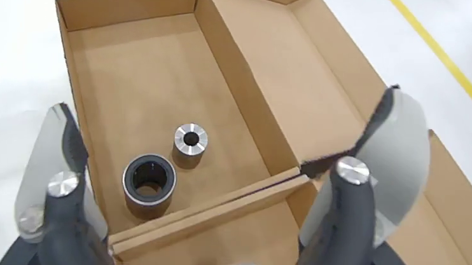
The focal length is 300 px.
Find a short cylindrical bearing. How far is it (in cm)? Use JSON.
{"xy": [150, 179], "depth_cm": 32.0}
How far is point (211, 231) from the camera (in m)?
0.341
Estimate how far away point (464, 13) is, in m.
1.774
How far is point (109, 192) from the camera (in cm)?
34.1
